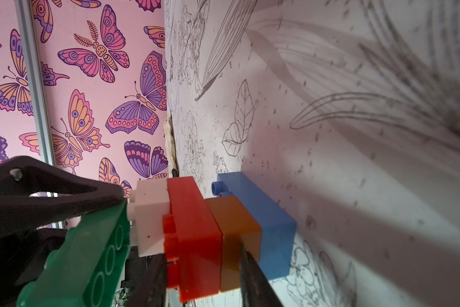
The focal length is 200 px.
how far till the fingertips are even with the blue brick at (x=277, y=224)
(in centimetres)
Moving straight along its axis, the tool tip reaches the level of the blue brick at (x=277, y=224) after 1.2 centimetres.
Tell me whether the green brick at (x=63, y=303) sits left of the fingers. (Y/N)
Y
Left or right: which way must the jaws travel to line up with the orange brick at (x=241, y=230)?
Relative to the end effector, the orange brick at (x=241, y=230) falls on the right.
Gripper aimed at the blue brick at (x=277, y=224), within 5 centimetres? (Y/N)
Y
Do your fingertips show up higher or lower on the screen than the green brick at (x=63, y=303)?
In the picture, the fingertips appear higher than the green brick at (x=63, y=303).
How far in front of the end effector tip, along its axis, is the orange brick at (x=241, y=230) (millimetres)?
The along-axis distance from the fingertips to the orange brick at (x=241, y=230) works out to 7 millimetres.
